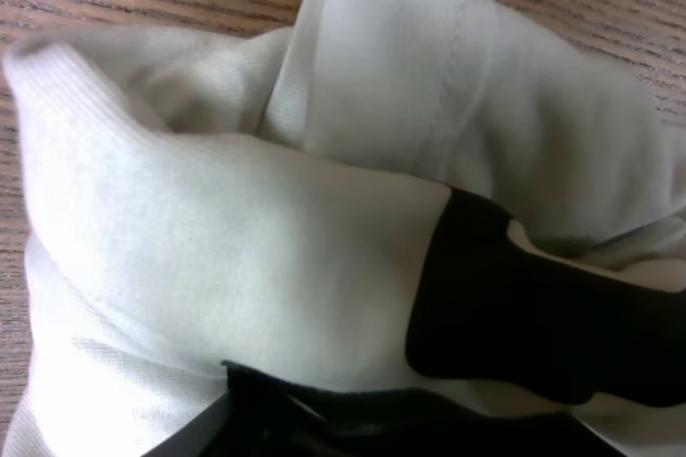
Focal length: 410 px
To be in line with the white fabric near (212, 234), the fingertips should slide 2.0 cm left.
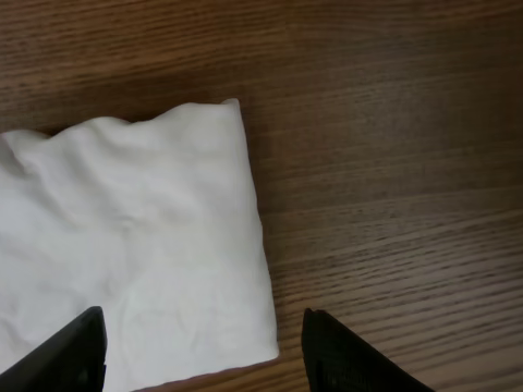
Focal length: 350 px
To be in line with the white fabric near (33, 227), the fingertips should slide 9.4 cm left.
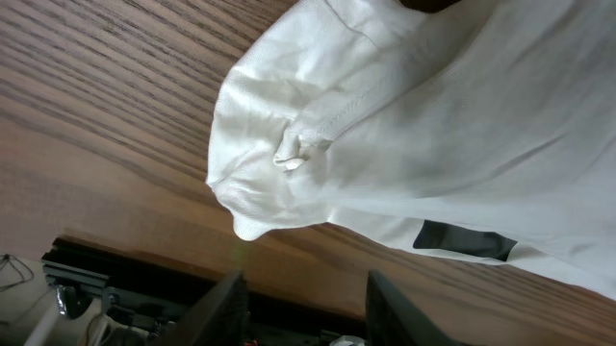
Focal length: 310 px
To be in line with the white fabric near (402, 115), the fingertips should slide 4.1 cm right.
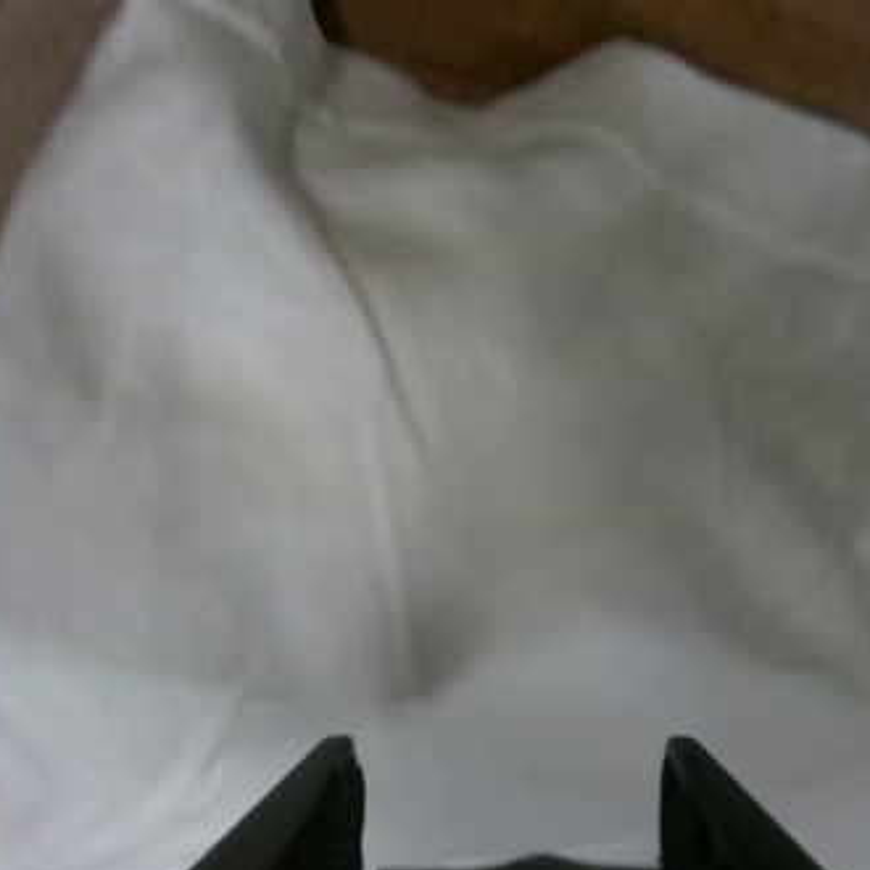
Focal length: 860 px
To be in line with the white fabric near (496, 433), the fingertips should slide 0.3 cm left.
